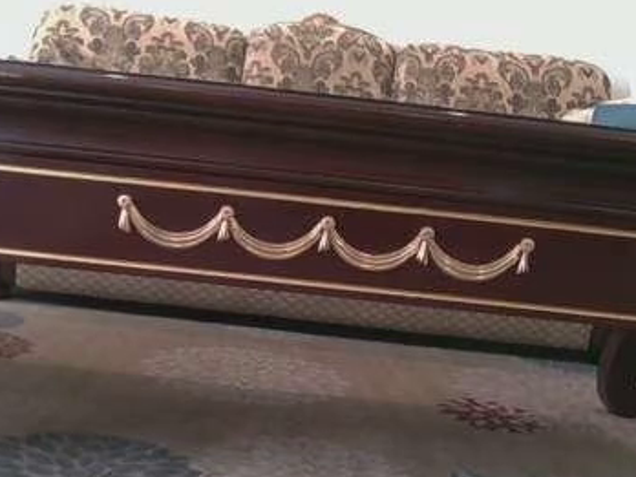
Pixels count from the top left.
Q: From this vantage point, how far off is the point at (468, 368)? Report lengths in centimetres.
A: The z-distance from the camera to the point at (468, 368) is 182.7 cm.
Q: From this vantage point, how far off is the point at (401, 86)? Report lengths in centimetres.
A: The z-distance from the camera to the point at (401, 86) is 256.2 cm.
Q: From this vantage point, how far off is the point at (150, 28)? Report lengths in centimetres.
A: The z-distance from the camera to the point at (150, 28) is 250.6 cm.
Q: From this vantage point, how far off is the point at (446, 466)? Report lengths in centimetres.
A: The z-distance from the camera to the point at (446, 466) is 112.2 cm.
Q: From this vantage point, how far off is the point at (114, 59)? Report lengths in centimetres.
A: The z-distance from the camera to the point at (114, 59) is 242.3 cm.
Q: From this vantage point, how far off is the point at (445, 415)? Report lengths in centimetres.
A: The z-distance from the camera to the point at (445, 415) is 139.6 cm.
